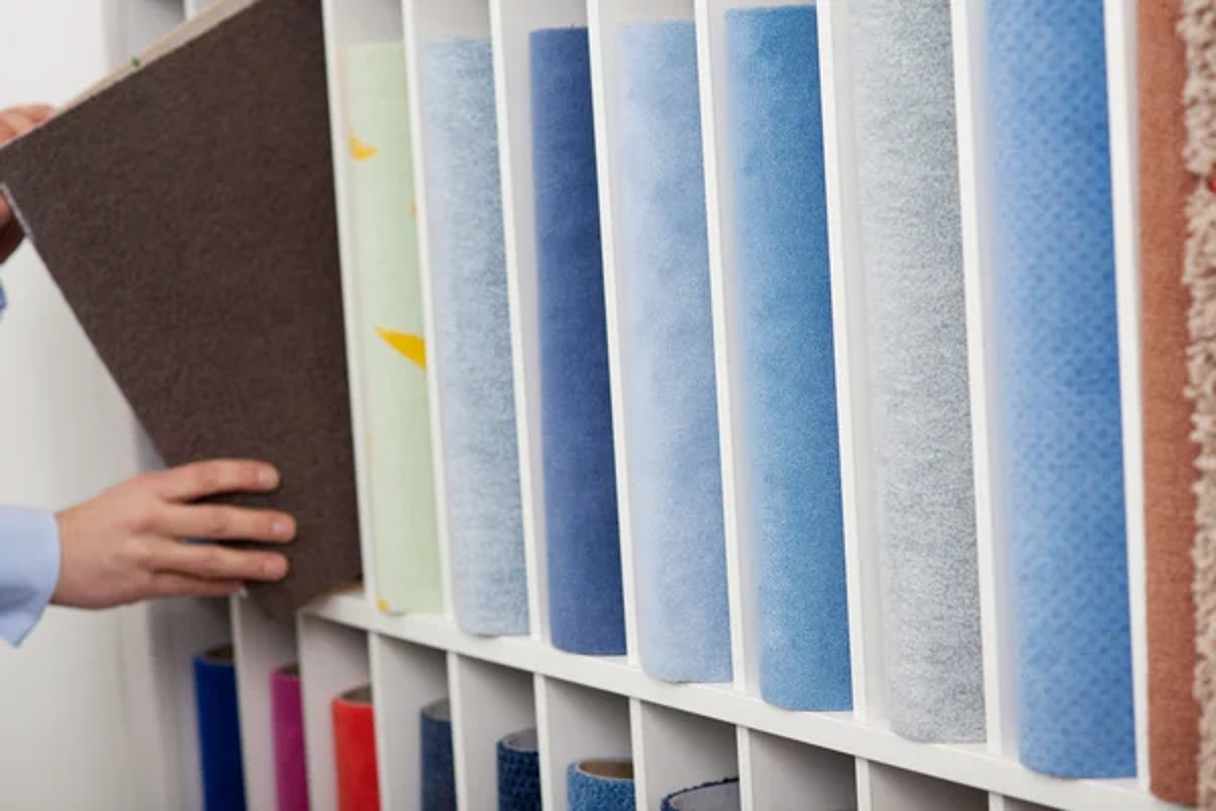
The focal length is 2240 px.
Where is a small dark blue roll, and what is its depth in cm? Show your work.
Location: (574, 351)
Endpoints: (556, 29), (586, 649)
Size in the image = sqrt((586 - 556)**2 + (649 - 29)**2) = 621 px
True size ~ 50.0 cm
Depth = focal length * true size / size in the image = 2240 * 50.0 / 621 = 180.4 cm
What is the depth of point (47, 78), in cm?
223.8
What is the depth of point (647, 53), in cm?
170.9
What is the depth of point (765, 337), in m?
1.638
